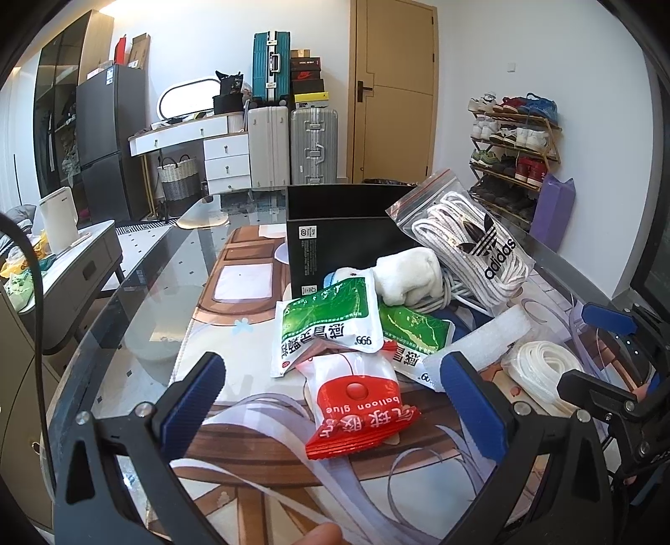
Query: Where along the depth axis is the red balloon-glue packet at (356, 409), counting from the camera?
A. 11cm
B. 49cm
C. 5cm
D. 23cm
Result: A
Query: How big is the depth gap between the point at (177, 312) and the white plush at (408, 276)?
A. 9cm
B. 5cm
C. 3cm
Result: C
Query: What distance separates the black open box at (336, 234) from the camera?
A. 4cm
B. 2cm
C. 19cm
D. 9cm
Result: C
